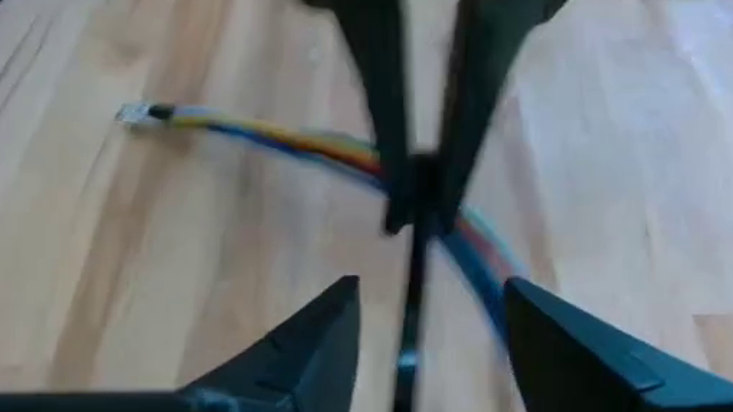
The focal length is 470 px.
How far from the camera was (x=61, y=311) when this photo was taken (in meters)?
0.168

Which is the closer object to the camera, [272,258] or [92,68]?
[272,258]

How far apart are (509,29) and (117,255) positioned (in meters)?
0.157

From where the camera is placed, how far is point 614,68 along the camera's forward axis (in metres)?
0.218

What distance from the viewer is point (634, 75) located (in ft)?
0.705

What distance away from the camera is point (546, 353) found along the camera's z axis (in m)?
0.078

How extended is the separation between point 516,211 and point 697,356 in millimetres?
78

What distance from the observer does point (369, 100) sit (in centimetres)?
10.7

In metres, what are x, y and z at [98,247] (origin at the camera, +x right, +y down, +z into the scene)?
(-0.101, 0.016, 0.181)

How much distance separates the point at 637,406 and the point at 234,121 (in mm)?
191

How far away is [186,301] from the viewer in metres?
0.167

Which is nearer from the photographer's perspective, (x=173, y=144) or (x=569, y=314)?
(x=569, y=314)

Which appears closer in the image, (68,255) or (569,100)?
(68,255)

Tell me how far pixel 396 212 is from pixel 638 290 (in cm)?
10.4

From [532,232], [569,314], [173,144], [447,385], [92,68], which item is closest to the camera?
[569,314]

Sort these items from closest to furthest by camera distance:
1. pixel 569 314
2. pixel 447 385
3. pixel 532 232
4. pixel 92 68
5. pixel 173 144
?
pixel 569 314 < pixel 447 385 < pixel 532 232 < pixel 173 144 < pixel 92 68

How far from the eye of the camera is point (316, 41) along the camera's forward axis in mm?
238

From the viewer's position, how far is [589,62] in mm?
221

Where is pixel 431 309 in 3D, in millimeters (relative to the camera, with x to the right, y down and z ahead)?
(23, 36, 161)

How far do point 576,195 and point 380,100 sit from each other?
11.2 cm

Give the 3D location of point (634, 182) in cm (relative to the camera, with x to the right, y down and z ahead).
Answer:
(10.9, -1.0, 18.4)

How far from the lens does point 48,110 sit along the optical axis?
0.221m

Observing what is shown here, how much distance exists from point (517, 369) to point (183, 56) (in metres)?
0.217
